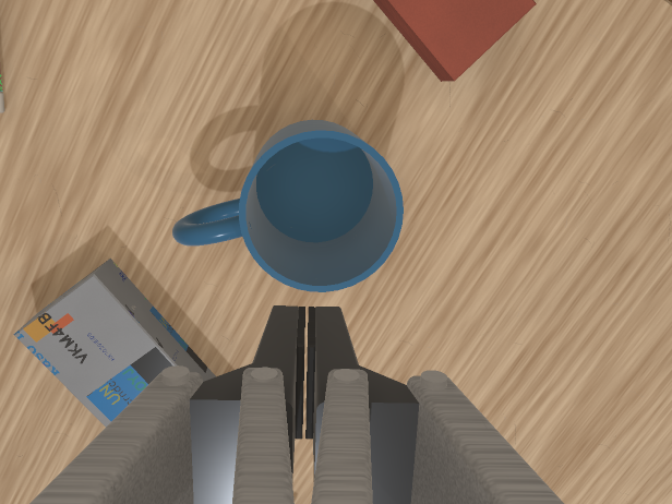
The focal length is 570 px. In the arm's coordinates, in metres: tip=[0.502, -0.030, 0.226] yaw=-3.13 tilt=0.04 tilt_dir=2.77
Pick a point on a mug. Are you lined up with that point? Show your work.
Mug: at (309, 210)
Where the gripper would land: (298, 203)
Offset right in the picture ~ 0.006 m
Offset up in the picture ~ -0.003 m
Picture right, in the arm's axes = (cos(yaw), sin(yaw)) = (cos(-3.13), sin(-3.13)) = (-1.000, -0.012)
Picture up, in the arm's axes = (-sin(yaw), cos(yaw)) = (0.012, -1.000)
Move = offset right * picture right + offset up * picture up = 0.006 * (-1.000, -0.012) + (-0.003) * (0.012, -1.000) = (-0.006, 0.003) m
New position = tip + move = (0.502, -0.030) + (-0.006, 0.003) = (0.496, -0.027) m
Length of the move = sqrt((-0.006)**2 + 0.003**2) = 0.007 m
Lined up (within 0.02 m)? 0.007 < 0.02, so yes
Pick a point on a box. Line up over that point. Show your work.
Box: at (106, 342)
Where the gripper would land: (298, 203)
Offset right in the picture ~ -0.102 m
Offset up in the picture ~ -0.072 m
Picture right, in the arm's axes = (cos(yaw), sin(yaw)) = (cos(-3.13), sin(-3.13)) = (-1.000, -0.012)
Picture up, in the arm's axes = (-sin(yaw), cos(yaw)) = (0.012, -1.000)
Move = offset right * picture right + offset up * picture up = -0.102 * (-1.000, -0.012) + (-0.072) * (0.012, -1.000) = (0.101, 0.073) m
New position = tip + move = (0.502, -0.030) + (0.101, 0.073) = (0.603, 0.043) m
Length of the move = sqrt(0.101**2 + 0.073**2) = 0.125 m
Lined up before the move (within 0.02 m)? 0.125 >= 0.02, so no
